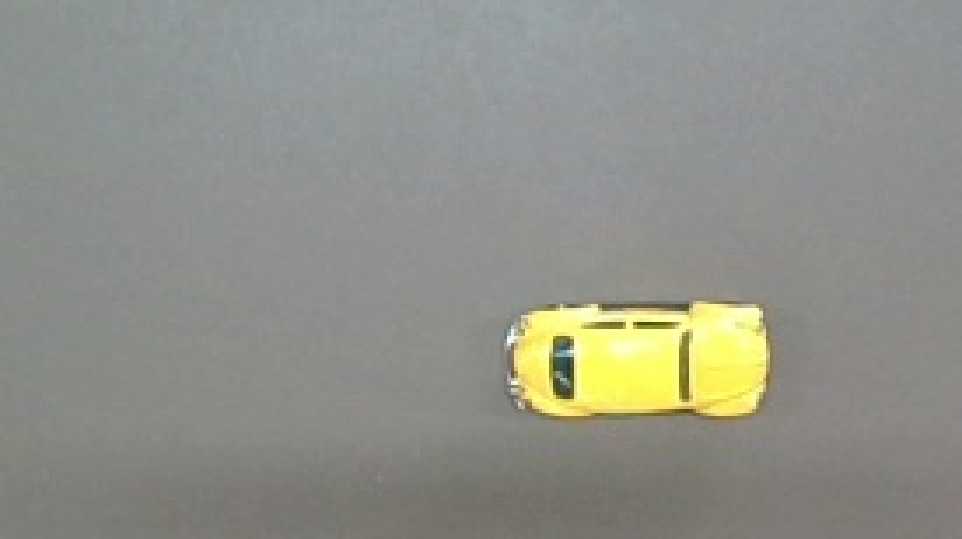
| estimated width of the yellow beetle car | 45 millimetres |
